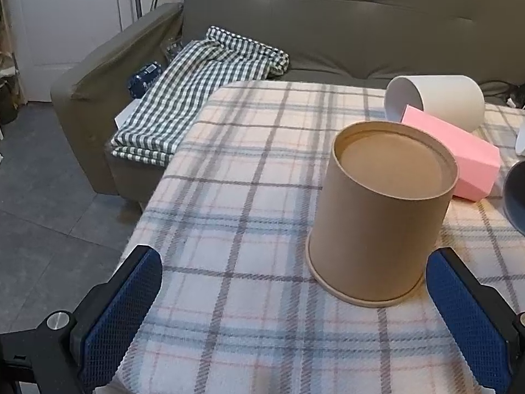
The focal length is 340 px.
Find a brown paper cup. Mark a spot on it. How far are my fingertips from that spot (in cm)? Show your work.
Where the fingertips would meet: at (291, 243), depth ≈ 13.1 cm
Brown paper cup: at (389, 182), depth ≈ 17.1 cm
Ahead = object depth - fingertip depth = 17.1 - 13.1 = 4.0 cm
Right of the fingertips ≈ 5.1 cm
Down from the fingertips ≈ -2.1 cm
Distance = √(ahead² + right² + down²) = √(4.0² + 5.1² + (-2.1)²) = 6.8 cm
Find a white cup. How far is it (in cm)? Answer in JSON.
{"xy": [450, 98], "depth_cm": 31.5}
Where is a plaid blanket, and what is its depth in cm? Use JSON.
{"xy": [224, 57], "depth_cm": 90.6}
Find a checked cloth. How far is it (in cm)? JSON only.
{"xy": [245, 360], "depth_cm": 16.2}
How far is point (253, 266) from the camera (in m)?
0.217
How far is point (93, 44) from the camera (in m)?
1.220
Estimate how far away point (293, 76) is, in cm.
96.2
